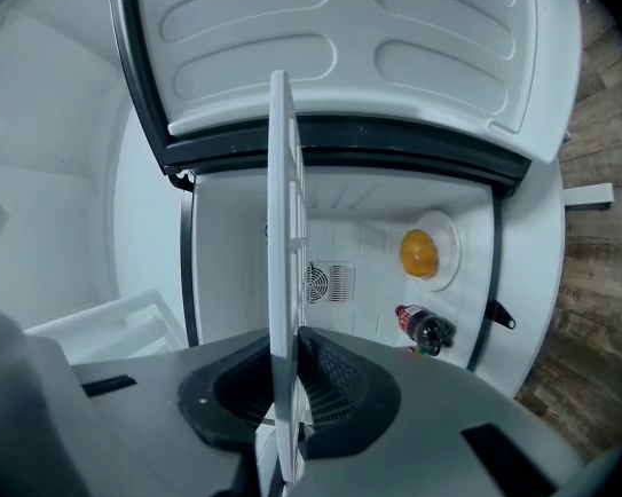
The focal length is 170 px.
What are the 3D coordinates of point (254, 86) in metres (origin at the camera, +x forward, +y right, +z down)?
(0.105, -0.043, -0.135)

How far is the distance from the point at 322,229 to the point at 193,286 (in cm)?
29.1

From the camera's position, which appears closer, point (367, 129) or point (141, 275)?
point (367, 129)

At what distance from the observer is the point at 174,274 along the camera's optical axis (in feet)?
2.482

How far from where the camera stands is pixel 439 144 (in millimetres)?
124

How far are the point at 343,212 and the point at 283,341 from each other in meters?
0.346

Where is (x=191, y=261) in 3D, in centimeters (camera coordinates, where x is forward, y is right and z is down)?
(19.7, -15.7, 1.8)

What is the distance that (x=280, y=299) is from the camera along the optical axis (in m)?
0.079

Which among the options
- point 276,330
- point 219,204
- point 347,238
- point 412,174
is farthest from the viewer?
point 347,238

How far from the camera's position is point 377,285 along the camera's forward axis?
40.3 centimetres

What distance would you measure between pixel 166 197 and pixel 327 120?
0.989 metres

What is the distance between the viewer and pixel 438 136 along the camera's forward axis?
11.8 cm

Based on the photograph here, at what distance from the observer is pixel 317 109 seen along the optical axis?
11.0 centimetres

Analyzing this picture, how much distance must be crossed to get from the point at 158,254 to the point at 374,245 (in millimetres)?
1057

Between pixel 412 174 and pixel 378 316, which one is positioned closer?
pixel 412 174

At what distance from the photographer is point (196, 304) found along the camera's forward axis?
0.201 m

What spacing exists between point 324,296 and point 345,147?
0.339 meters

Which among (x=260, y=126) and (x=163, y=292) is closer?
(x=260, y=126)

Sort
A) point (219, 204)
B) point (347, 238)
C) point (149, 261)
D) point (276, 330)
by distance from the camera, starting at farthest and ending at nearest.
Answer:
point (149, 261) → point (347, 238) → point (219, 204) → point (276, 330)

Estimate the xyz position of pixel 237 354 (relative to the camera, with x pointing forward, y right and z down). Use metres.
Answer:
(0.069, -0.033, 0.050)

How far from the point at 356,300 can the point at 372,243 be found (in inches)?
5.60

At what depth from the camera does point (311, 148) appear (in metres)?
0.141

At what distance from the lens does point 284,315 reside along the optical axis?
8.0 cm
